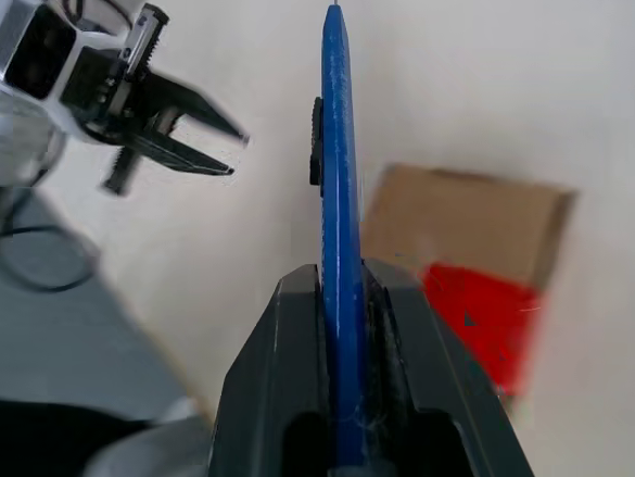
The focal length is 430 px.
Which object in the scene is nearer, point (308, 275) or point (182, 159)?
point (308, 275)

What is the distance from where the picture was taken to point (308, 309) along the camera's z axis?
0.235 ft

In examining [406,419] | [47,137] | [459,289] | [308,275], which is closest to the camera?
[406,419]

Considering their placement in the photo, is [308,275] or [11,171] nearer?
[308,275]

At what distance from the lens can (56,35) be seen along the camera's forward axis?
0.701 feet

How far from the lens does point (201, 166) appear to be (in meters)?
0.237

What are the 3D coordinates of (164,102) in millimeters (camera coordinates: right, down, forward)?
(-84, -75, 235)

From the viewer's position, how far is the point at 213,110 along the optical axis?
0.230 meters

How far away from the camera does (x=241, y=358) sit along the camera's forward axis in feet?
0.216

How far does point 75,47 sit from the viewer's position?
21.8 cm

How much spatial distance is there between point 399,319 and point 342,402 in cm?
1.6

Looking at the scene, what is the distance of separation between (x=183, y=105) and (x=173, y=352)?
21.3 cm

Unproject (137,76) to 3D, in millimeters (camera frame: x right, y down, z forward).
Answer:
(-96, -86, 227)

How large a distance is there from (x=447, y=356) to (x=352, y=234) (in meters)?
0.027

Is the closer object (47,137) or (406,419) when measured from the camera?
(406,419)

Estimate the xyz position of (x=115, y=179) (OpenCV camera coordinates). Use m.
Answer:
(-0.121, -0.035, 0.254)

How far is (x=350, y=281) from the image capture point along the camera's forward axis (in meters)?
0.073

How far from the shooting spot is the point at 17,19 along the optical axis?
0.667ft

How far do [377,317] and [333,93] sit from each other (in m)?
0.051

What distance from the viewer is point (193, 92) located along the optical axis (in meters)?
0.233

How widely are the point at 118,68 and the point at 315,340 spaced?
213 mm

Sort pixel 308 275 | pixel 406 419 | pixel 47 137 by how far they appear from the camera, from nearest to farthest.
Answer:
1. pixel 406 419
2. pixel 308 275
3. pixel 47 137

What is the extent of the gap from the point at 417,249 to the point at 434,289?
0.024 meters
